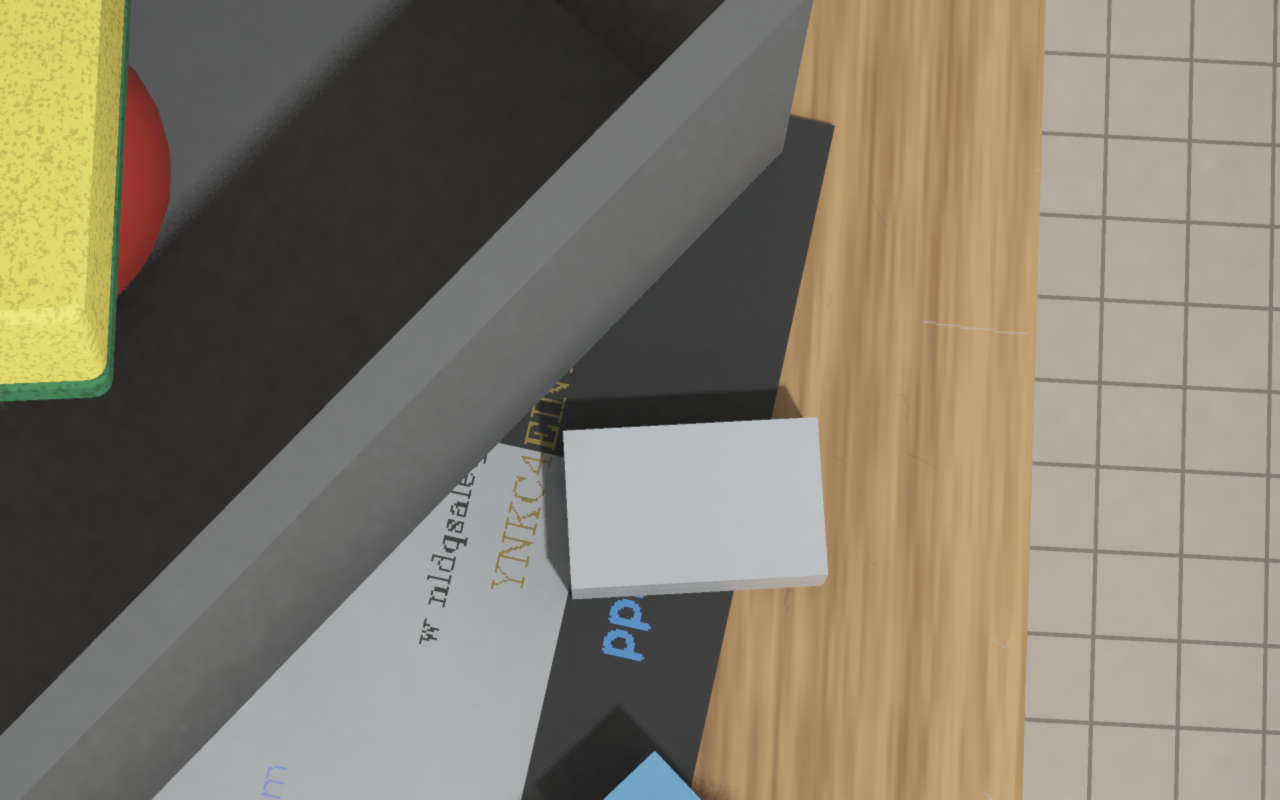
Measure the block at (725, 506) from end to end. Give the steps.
Actual size ≈ 5.5 cm
Edge pixels: (568, 515), (822, 501)
Apparent size = √((822 − 568)² + (515 − 501)²) = 254 px
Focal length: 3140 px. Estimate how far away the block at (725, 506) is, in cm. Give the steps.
Depth = focal length × actual size / apparent size = 3140 × 5.5 / 254 = 68.0 cm
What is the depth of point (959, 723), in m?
0.69
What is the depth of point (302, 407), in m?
0.70
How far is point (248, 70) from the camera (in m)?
0.71
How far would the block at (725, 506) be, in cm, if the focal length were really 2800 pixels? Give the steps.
Depth = focal length × actual size / apparent size = 2800 × 5.5 / 254 = 60.6 cm
